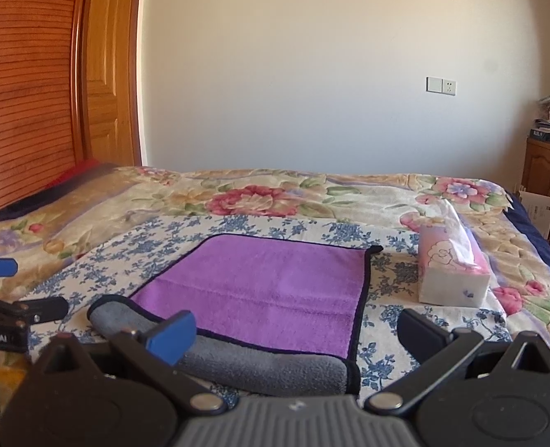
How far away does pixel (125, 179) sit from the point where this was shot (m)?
0.885

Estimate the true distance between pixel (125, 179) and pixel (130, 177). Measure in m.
0.033

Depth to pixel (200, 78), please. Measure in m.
1.592

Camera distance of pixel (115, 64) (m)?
1.457

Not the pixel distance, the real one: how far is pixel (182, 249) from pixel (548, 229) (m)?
1.433

